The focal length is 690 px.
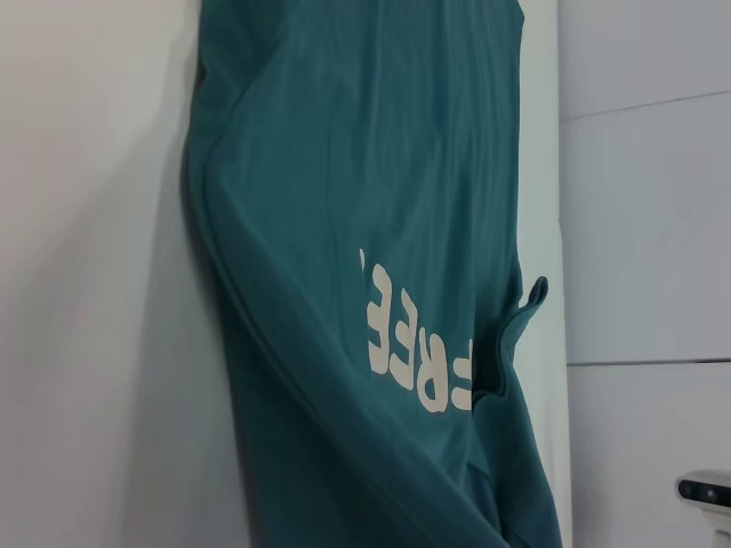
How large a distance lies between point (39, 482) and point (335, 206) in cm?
18.1

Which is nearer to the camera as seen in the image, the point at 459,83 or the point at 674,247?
the point at 459,83

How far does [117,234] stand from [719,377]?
2.865 ft

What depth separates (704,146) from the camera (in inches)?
38.27

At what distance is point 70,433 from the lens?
0.589 ft

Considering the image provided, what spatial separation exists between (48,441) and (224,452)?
2.87 inches

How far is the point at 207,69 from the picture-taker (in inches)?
9.39

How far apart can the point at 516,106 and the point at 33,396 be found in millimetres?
641

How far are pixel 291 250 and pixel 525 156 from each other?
0.565 metres

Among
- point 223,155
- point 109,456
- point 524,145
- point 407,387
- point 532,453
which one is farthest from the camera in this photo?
point 524,145

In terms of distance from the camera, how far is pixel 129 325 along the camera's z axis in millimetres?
201

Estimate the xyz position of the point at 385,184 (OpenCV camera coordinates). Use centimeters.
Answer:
(1.5, -5.1, 37.8)

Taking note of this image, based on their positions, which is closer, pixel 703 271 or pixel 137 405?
pixel 137 405

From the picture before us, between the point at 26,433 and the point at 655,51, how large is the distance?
1080mm

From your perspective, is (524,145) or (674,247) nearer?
(524,145)

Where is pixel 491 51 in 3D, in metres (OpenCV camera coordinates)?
(0.124, -0.211, 0.650)

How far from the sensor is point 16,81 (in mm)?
173

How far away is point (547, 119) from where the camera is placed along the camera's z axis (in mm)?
961

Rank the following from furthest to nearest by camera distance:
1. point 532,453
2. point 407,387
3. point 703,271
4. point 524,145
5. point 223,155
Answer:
point 703,271 > point 524,145 > point 532,453 > point 407,387 > point 223,155

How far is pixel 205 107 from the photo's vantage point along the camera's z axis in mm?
233

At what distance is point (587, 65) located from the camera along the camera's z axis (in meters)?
1.081

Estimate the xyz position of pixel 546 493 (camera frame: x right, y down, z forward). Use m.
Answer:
(0.136, 0.156, 0.507)

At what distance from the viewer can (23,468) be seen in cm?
16.6
